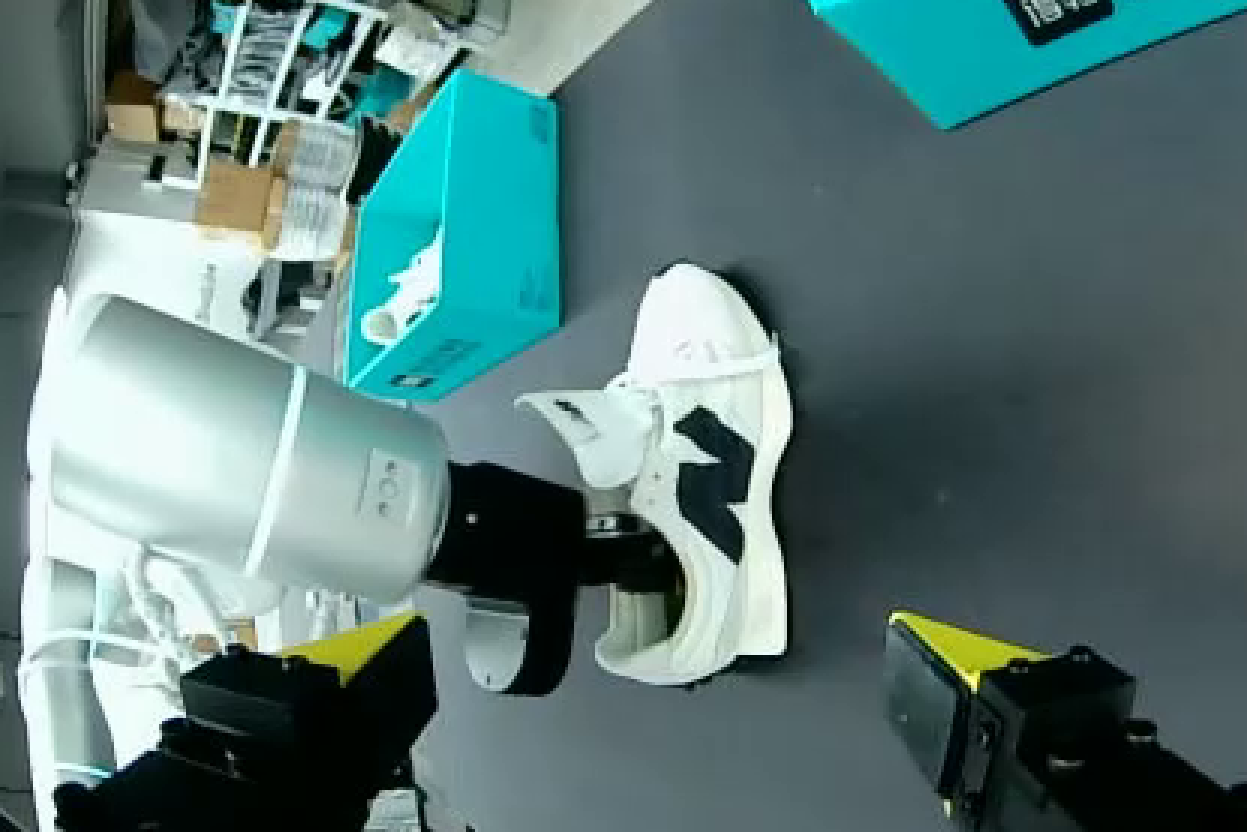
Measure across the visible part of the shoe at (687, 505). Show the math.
True size: about 24.5 cm
Opposite edges: (634, 325), (734, 659)
Size in the image = sqrt((734 - 634)^2 + (659 - 325)^2) = 349 px
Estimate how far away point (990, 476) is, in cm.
31.3
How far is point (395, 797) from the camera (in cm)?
177.4
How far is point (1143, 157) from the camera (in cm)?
24.9
